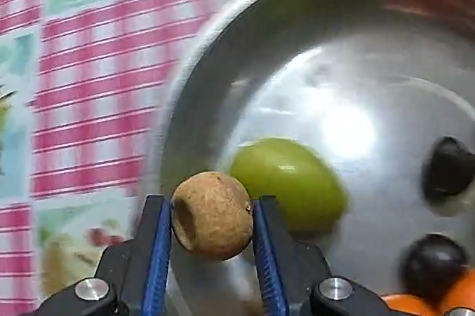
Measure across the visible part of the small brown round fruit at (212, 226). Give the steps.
Physical size ≈ 2.5 cm
Edge pixels: (209, 171), (214, 260)
Size in the image = sqrt((214 - 209)^2 + (260 - 171)^2) = 89 px
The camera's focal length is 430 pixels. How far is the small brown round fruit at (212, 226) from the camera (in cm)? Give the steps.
Depth = focal length * physical size / size in the image = 430 * 2.5 / 89 = 12.1 cm
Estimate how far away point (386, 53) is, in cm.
21.9
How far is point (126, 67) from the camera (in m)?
0.251
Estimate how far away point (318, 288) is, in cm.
8.0
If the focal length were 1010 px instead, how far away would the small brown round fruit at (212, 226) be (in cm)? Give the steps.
Depth = focal length * physical size / size in the image = 1010 * 2.5 / 89 = 28.4 cm
